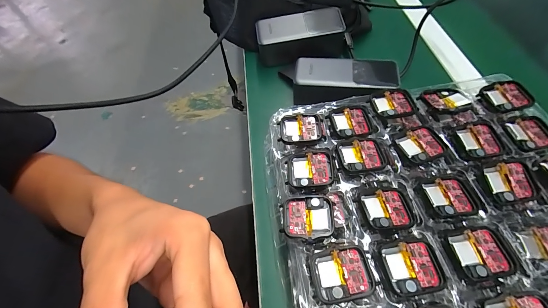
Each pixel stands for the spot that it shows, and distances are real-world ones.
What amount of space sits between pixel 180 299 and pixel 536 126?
35.4cm

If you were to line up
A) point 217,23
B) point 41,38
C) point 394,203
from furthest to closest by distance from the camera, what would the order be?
point 41,38 > point 217,23 > point 394,203

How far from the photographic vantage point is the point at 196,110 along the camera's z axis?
1283mm

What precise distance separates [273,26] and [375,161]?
0.860 ft

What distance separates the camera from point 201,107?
1.290m

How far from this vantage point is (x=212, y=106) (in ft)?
4.214

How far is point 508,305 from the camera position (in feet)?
0.590

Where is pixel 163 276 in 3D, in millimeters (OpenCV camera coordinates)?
(-79, 87, 186)

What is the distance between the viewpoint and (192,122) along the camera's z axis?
4.061ft

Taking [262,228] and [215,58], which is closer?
[262,228]

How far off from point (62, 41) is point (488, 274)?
228.5 centimetres

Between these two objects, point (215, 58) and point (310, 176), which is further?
point (215, 58)

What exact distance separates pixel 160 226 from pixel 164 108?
1217 mm

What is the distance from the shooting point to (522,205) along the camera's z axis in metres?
0.222

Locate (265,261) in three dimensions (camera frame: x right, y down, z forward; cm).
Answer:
(-0.9, 10.7, 26.2)

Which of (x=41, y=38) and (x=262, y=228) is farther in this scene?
(x=41, y=38)

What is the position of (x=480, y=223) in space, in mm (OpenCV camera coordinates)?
(167, 57, 213)

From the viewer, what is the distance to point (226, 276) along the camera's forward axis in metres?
0.163

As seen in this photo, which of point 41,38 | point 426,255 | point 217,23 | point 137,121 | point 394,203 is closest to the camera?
point 426,255

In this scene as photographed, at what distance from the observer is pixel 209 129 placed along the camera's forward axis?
4.033 feet

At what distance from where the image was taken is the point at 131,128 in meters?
1.253

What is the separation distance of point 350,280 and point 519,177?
17.6cm

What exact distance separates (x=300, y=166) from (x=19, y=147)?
0.291 meters
